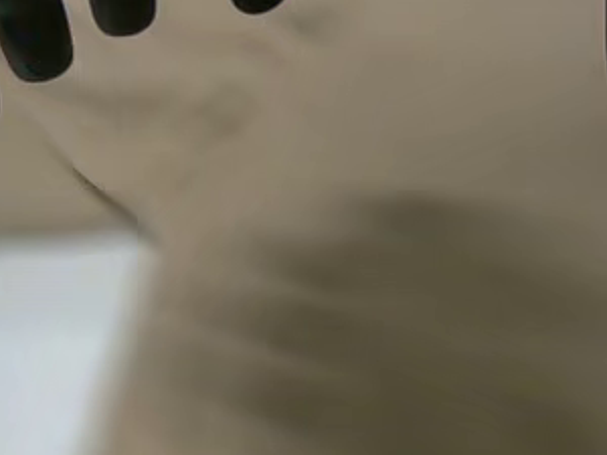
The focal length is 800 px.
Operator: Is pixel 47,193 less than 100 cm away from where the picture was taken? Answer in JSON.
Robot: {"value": true}
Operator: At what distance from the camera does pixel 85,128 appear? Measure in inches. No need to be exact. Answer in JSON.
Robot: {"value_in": 17}
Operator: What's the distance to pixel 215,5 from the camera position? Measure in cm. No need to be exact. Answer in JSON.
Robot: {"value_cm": 44}
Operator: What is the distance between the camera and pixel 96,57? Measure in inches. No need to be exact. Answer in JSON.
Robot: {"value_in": 19}
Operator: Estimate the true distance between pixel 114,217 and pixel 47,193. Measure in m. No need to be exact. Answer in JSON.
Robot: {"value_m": 0.07}
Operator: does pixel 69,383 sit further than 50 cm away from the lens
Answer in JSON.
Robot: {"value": false}
